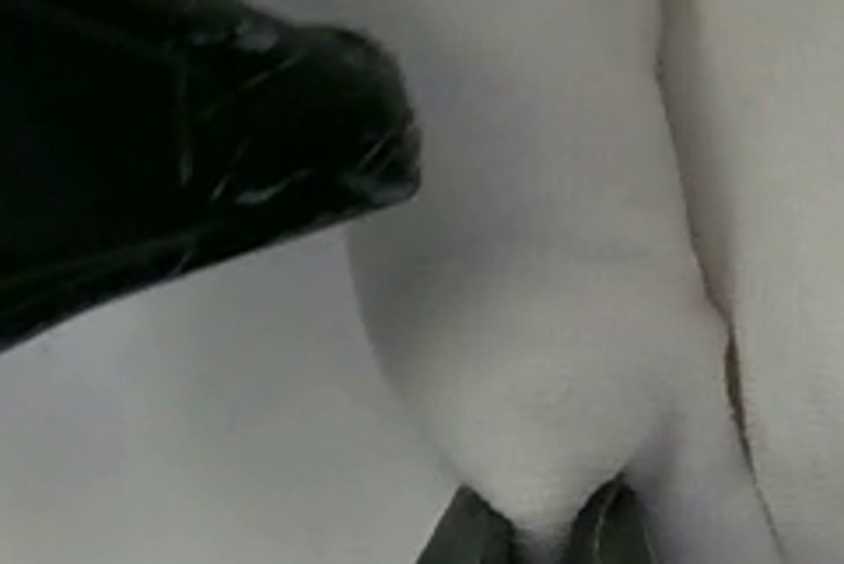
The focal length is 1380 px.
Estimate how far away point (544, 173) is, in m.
0.13
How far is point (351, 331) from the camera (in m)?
0.20
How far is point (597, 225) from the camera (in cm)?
13.5
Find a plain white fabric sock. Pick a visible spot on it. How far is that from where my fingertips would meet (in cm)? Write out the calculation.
Where the fingertips would meet: at (553, 514), depth ≈ 14.9 cm
Plain white fabric sock: at (541, 317), depth ≈ 13.1 cm
Ahead = object depth - fingertip depth = 13.1 - 14.9 = -1.8 cm
Right of the fingertips ≈ -0.1 cm
Down from the fingertips ≈ -2.1 cm
Total distance = √(ahead² + right² + down²) = √((-1.8)² + (-0.1)² + (-2.1)²) = 2.8 cm
